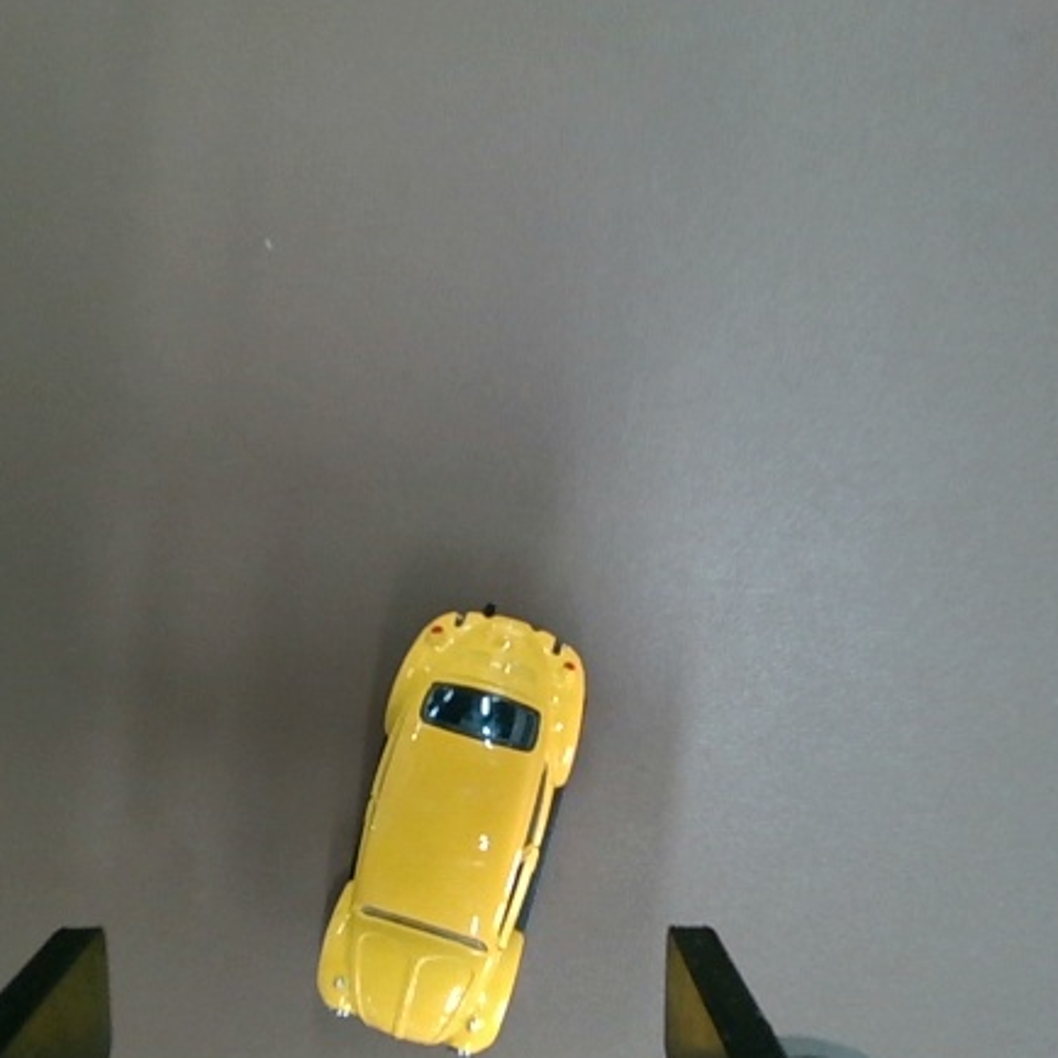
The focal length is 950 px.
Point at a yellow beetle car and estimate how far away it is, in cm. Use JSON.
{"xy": [422, 944], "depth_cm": 21.8}
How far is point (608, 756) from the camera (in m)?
0.24
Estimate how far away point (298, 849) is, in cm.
24.9
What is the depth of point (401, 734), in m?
0.21
